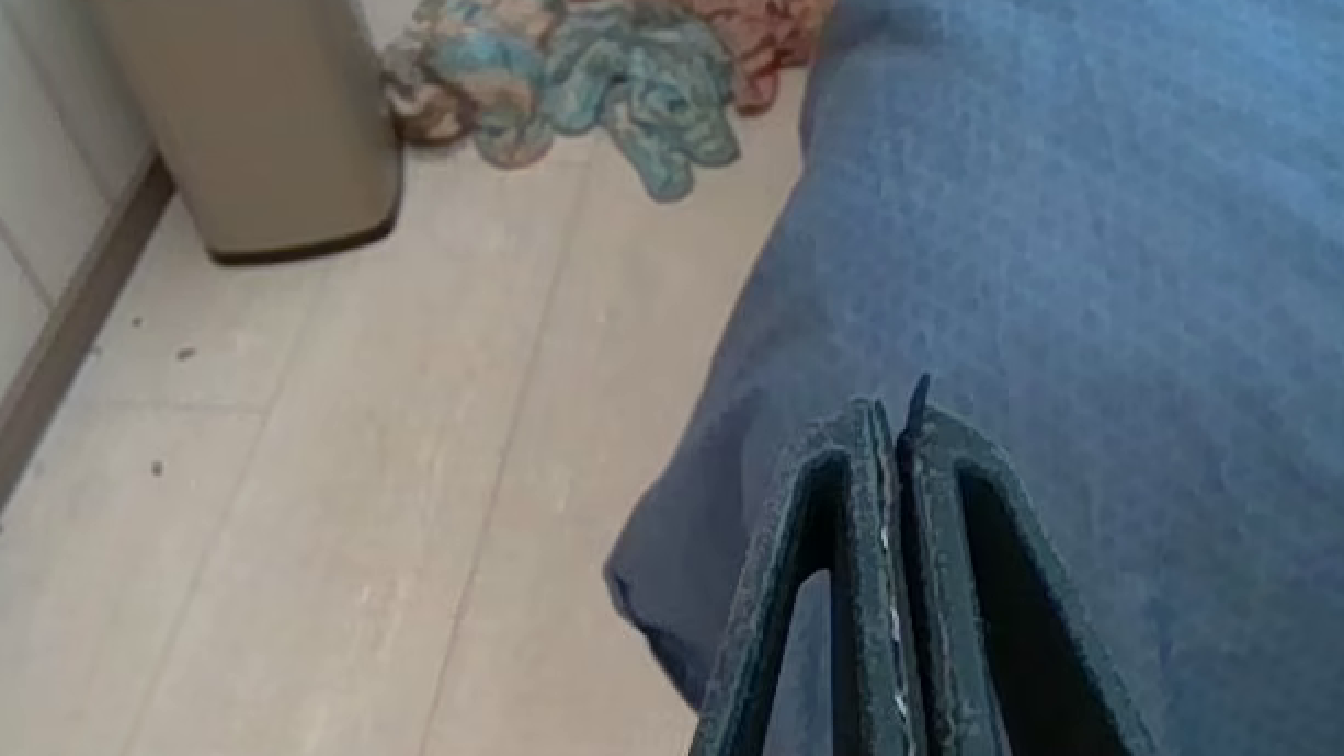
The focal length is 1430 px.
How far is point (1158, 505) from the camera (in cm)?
36.2
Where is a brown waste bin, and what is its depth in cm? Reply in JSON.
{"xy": [231, 16], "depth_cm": 107.8}
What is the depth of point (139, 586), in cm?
111.0
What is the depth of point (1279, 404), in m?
0.351
